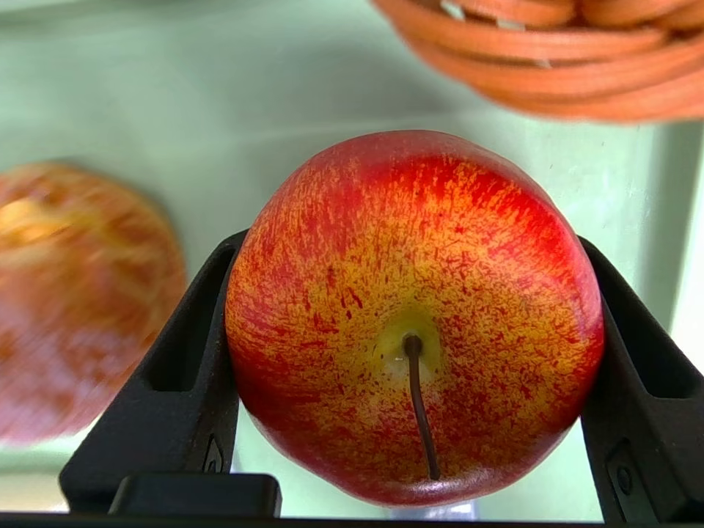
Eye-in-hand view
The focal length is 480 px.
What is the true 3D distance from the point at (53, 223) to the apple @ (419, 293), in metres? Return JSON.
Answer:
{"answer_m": 0.094}
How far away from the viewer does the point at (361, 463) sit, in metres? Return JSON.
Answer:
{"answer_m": 0.091}
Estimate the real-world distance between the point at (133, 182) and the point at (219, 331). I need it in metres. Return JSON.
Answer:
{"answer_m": 0.085}
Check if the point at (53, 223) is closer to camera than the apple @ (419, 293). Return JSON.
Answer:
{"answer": false}
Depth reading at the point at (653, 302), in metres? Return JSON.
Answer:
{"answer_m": 0.153}
